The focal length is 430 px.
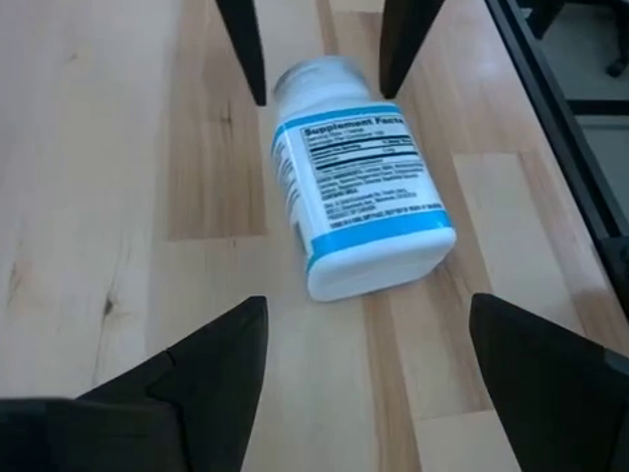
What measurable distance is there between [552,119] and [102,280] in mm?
219

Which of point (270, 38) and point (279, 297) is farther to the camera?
point (270, 38)

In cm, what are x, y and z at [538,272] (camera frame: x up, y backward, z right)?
(-1.5, -17.3, 9.2)

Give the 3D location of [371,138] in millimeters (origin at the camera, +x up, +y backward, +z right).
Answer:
(33, -147, 20)

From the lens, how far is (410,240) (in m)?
0.130

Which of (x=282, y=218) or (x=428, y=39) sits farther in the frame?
(x=428, y=39)

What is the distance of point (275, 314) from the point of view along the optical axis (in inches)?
6.10

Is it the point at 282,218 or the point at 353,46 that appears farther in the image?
the point at 353,46

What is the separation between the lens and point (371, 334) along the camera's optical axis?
0.154m

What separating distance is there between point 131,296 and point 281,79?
0.095 meters

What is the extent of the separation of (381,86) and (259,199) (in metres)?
0.065

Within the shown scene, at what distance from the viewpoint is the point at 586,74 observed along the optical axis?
4.571 feet

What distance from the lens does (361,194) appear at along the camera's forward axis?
0.448 ft

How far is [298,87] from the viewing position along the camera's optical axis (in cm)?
15.6

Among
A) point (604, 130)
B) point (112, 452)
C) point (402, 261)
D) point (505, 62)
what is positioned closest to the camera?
point (112, 452)

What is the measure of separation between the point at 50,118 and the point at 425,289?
0.563 ft

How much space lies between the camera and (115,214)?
0.553 feet

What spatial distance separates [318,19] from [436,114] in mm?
85

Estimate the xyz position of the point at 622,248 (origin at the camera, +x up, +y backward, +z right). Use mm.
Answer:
(-5, -180, 133)

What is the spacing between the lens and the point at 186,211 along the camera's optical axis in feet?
0.564

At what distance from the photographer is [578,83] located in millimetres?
1368

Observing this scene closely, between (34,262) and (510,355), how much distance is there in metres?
0.157

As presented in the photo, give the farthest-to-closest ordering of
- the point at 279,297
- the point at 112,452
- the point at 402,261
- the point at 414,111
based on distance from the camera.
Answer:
the point at 414,111
the point at 279,297
the point at 402,261
the point at 112,452
